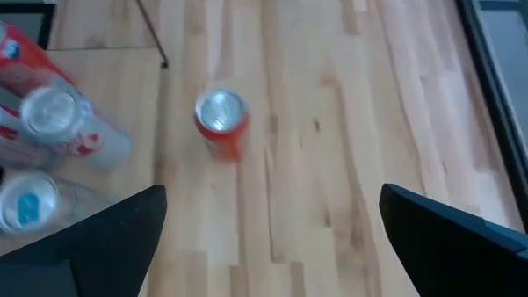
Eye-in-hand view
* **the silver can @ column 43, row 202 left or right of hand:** left
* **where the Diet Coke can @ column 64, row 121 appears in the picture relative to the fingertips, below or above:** above
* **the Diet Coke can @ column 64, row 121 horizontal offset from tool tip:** left 191 millimetres
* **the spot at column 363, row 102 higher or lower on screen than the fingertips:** higher
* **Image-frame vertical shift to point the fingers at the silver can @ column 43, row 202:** down
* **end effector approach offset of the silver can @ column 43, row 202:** 115 millimetres
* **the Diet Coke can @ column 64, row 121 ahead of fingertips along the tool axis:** 173 millimetres
